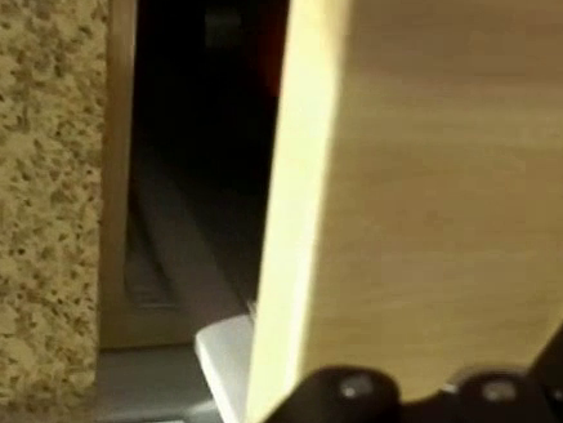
Input: Could you estimate how far pixel (432, 206) is from the camera?
Output: 6.2 in
Input: Roughly how far is pixel (432, 206) from pixel (321, 231) in the actual scene?
Output: 0.7 in
Input: What's the 3D distance pixel (546, 240) to pixel (99, 75)?
Output: 7.1 in
Input: Tell me how far into the scene pixel (546, 240) sits, measured from the camera.
Output: 6.3 in
Input: camera to pixel (114, 80) distance pls
Output: 12.2 in
Input: Looking at this photo, what's the depth of pixel (385, 152)?
Output: 6.0 in
Input: Can you estimate how far pixel (528, 326) is from pixel (385, 152)?
Output: 1.6 in
